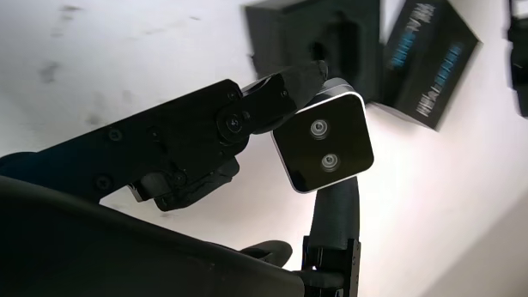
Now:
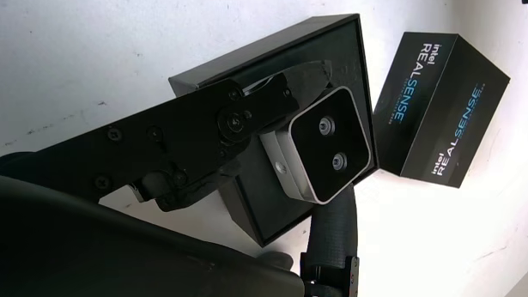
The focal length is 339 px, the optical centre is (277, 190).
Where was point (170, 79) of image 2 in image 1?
[247, 8]
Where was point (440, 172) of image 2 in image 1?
[426, 114]
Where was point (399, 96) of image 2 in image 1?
[400, 47]
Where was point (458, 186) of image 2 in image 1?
[437, 130]
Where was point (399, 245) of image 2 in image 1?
[386, 184]
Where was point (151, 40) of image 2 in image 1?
out of view
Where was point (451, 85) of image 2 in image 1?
[439, 41]
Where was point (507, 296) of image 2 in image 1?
[467, 253]
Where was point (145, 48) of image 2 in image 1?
out of view
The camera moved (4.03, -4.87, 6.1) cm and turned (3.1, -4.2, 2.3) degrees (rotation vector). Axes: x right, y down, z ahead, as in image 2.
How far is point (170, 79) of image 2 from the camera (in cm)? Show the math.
Match in image 1: (247, 8)
Lens distortion: small
Without the rotation = (247, 8) rotated by (-3.1, 4.2, -2.3) degrees = (266, 33)
Disparity in x = 266 - 170 = 96 px
Pixels from centre = 266 - 277 = -11 px
Depth = (focal length * move right - pixels from centre * move ahead) / disparity = (339 * 4.03 - (-11) * 6.1) / 96 = (1366.17 - (-67.1)) / 96 = 1433.27 / 96 = 14.9 cm
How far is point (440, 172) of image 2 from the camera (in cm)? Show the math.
Match in image 1: (426, 114)
Lens distortion: small
Without the rotation = (426, 114) rotated by (-3.1, 4.2, -2.3) degrees = (452, 124)
Disparity in y = 124 - 172 = -48 px
Pixels from centre = 124 - 190 = -66 px
Depth = (focal length * move down - pixels from centre * move ahead) / disparity = (339 * (-4.87) - (-66) * 6.1) / (-48) = (-1650.93 - (-402.6)) / (-48) = -1248.33 / (-48) = 26.0 cm
